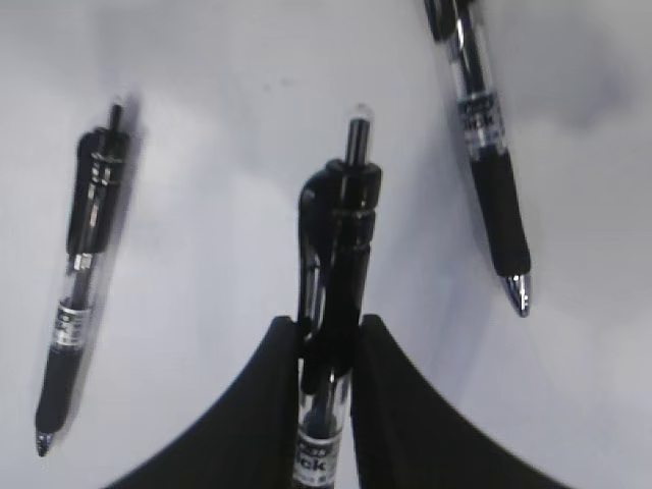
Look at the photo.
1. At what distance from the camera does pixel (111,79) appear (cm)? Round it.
Its depth is about 17 centimetres.
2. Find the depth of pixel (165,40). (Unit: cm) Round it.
I'd say 16 centimetres.
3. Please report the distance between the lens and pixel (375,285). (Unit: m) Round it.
About 0.18 metres.
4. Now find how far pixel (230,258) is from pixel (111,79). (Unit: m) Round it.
About 0.07 metres, straight-line.
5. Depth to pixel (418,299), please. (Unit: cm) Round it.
Roughly 18 centimetres from the viewpoint.
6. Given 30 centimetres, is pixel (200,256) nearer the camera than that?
Yep.
